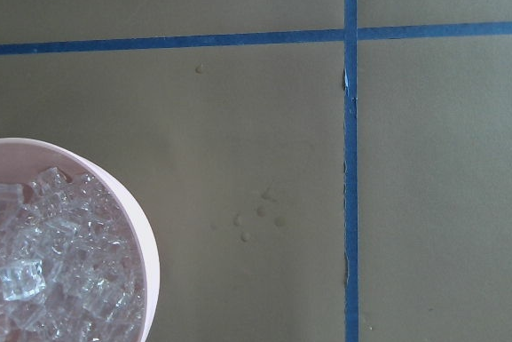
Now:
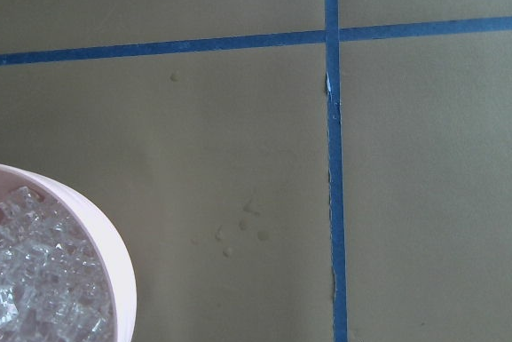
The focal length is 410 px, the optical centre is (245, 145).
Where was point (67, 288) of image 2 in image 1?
[92, 265]
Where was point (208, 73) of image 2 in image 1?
[231, 66]
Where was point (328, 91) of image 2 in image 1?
[346, 87]
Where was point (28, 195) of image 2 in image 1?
[57, 176]
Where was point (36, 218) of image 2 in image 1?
[65, 198]
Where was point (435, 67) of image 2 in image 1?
[447, 66]
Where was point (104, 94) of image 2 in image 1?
[131, 84]
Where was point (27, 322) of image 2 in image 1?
[53, 296]
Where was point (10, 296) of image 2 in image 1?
[39, 269]
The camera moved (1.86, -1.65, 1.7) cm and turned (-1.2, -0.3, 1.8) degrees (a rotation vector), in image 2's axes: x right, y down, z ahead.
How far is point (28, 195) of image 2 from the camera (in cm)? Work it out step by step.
In image 1: (57, 176)
Lens distortion: small
Corrected for the turn = (57, 176) rotated by (1.2, 0.3, -1.8) degrees = (61, 173)
Disparity in x = 61 - 28 = 33 px
Pixels from centre = 61 - 245 = -184 px
Depth = (focal length · move right - pixels from centre · move ahead) / disparity = (410 · 1.86 - (-184) · 1.7) / 33 = (762.6 - (-312.8)) / 33 = 1075.4 / 33 = 32.6 cm
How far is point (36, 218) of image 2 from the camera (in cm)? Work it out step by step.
In image 1: (65, 198)
Lens distortion: small
Corrected for the turn = (65, 198) rotated by (1.2, 0.3, -1.8) degrees = (70, 195)
Disparity in x = 70 - 36 = 34 px
Pixels from centre = 70 - 245 = -175 px
Depth = (focal length · move right - pixels from centre · move ahead) / disparity = (410 · 1.86 - (-175) · 1.7) / 34 = (762.6 - (-297.5)) / 34 = 1060.1 / 34 = 31.2 cm
